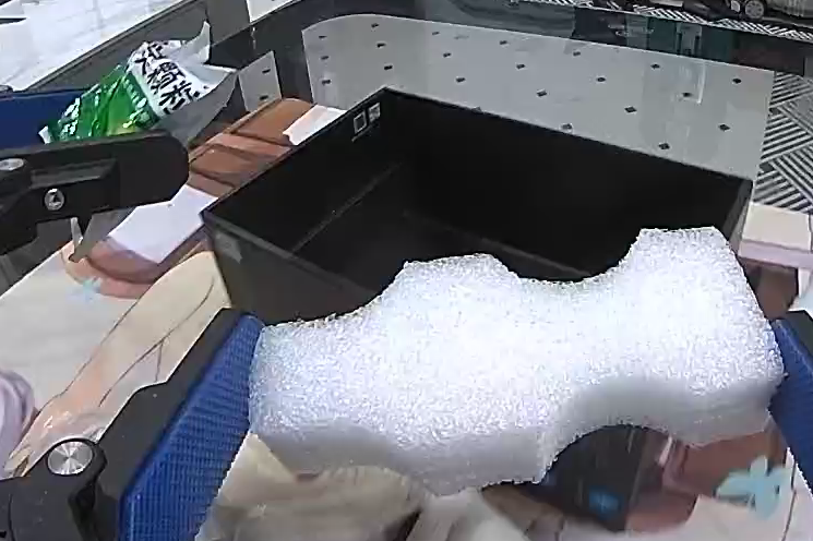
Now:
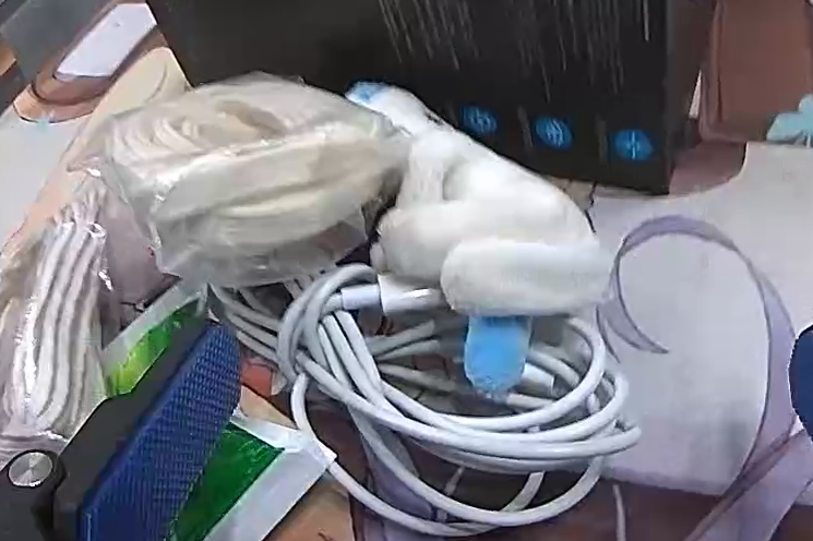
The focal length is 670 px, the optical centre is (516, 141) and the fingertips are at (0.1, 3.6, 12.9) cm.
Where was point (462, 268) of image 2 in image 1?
out of view
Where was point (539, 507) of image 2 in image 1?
out of view
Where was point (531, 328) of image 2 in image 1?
out of view
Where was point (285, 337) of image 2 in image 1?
out of view
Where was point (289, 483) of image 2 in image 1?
out of view
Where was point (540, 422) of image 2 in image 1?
out of view
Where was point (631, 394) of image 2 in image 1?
out of view
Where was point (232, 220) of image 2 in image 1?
[277, 523]
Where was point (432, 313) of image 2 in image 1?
out of view
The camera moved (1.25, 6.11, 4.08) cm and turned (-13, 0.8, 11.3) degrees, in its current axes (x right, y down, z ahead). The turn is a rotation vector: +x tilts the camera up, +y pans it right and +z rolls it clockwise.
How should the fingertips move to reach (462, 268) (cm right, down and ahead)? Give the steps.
In image 1: out of view, so can't triangulate
Estimated depth ≈ 11.9 cm
Right of the camera = (x - centre x) · depth / focal length = (462 - 516) · 11.9 / 670 = -1.0 cm
Down from the camera = (y - centre y) · depth / focal length = (268 - 141) · 11.9 / 670 = 2.3 cm
From the fingertips = (right, down, depth) - fingertips = (-1.0, 2.3, 11.9) - (0.1, 3.6, 12.9) = (-1.1, -1.3, -1.0) cm
Would the fingertips close on that exact spot? maybe
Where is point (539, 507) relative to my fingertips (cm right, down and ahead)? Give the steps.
In image 1: out of view, so can't triangulate
Estimated depth ≈ 11.4 cm
Right of the camera ≈ 0.4 cm
Down from the camera ≈ 7.0 cm
From the fingertips = (right, down, depth) - fingertips = (0.4, 7.0, 11.4) - (0.1, 3.6, 12.9) = (0.3, 3.4, -1.5) cm
Would the fingertips close on that exact spot? no
